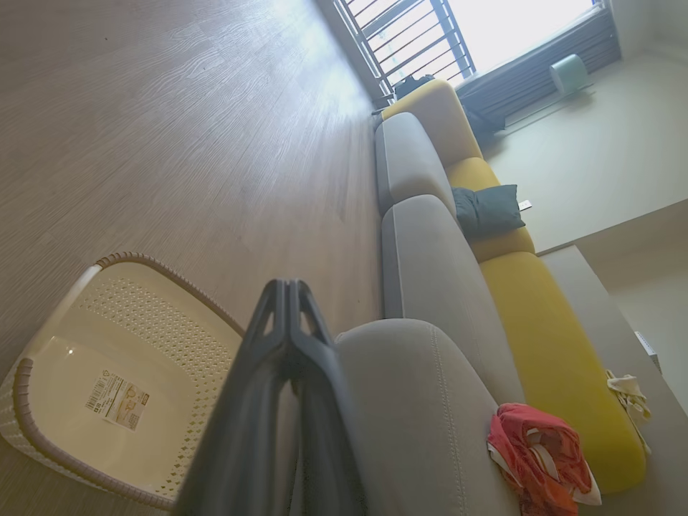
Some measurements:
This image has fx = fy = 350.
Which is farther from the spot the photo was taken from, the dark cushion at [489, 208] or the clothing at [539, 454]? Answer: the dark cushion
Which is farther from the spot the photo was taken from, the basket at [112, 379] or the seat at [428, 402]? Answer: the seat
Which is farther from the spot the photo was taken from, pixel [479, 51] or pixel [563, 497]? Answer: pixel [479, 51]
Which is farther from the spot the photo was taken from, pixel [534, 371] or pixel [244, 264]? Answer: pixel [534, 371]
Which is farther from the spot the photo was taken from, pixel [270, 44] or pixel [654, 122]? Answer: pixel [654, 122]
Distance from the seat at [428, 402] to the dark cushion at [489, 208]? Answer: 177.8 centimetres
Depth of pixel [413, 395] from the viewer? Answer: 62.9 centimetres
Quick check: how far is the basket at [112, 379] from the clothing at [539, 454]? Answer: 65.5 centimetres
